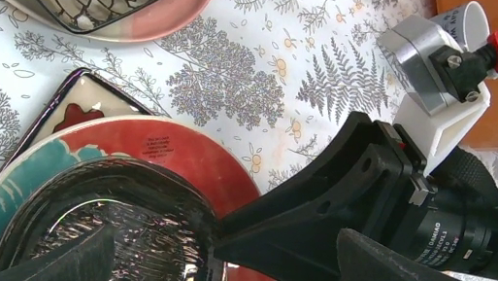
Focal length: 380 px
**Question:** my fingertips and the plate near (159, 19): how far apart? Tell me briefly.
**Answer:** The fingertips are 196 mm from the plate near (159, 19).

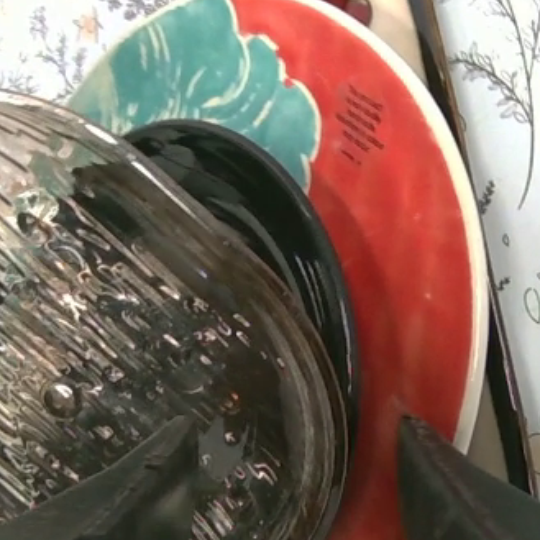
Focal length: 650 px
**Question:** my fingertips and the plate near (271, 63): how far apart? Tell me briefly.
**Answer:** The fingertips are 116 mm from the plate near (271, 63).

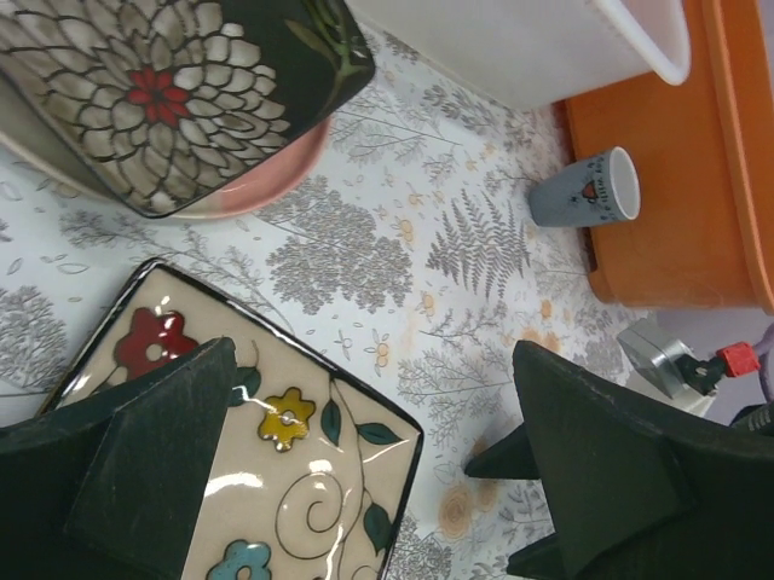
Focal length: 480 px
**Question:** my fingertips and the orange tub near (697, 250): how far apart? Tell me briefly.
**Answer:** The fingertips are 447 mm from the orange tub near (697, 250).

